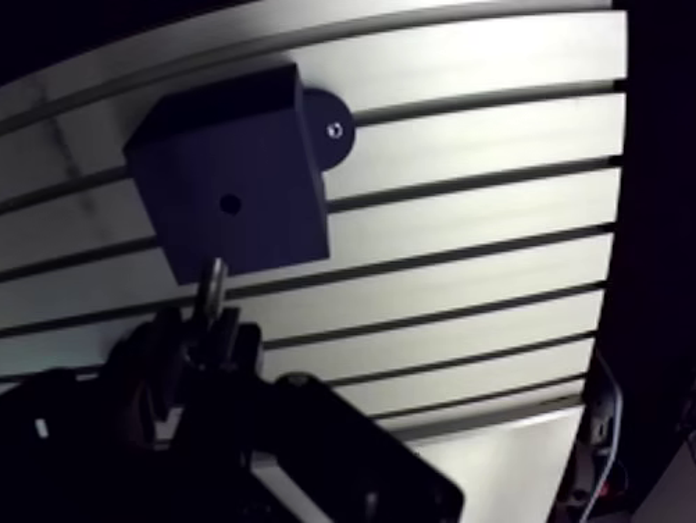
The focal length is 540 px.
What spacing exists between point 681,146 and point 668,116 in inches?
4.74

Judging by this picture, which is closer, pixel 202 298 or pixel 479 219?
pixel 202 298

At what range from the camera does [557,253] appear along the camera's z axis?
341 millimetres

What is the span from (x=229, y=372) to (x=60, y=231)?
0.234 m

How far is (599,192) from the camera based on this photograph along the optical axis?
31.5 centimetres

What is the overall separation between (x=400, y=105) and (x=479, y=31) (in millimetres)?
60

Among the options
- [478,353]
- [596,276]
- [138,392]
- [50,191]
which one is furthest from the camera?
[478,353]

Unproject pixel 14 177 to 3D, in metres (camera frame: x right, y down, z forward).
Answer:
(-0.201, -0.053, 0.275)

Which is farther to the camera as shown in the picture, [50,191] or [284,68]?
[50,191]

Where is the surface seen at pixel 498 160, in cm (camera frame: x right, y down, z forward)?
(8.8, -5.8, 29.7)

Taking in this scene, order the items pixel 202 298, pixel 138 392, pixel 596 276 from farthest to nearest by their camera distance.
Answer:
pixel 596 276
pixel 202 298
pixel 138 392

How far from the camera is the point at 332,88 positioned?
0.876 ft

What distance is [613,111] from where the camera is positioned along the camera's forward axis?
28.2cm

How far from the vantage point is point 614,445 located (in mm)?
441

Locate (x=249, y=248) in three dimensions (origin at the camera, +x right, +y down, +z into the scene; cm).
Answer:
(-4.4, -0.6, 23.7)

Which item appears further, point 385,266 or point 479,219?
point 385,266

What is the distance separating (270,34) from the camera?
0.812 feet

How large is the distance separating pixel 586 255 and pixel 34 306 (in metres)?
0.392

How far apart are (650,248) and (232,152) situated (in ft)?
5.501

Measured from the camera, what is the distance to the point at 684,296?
1.682 m

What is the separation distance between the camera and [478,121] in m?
0.283

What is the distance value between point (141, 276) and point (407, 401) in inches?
8.97

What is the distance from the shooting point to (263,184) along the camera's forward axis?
0.721 ft
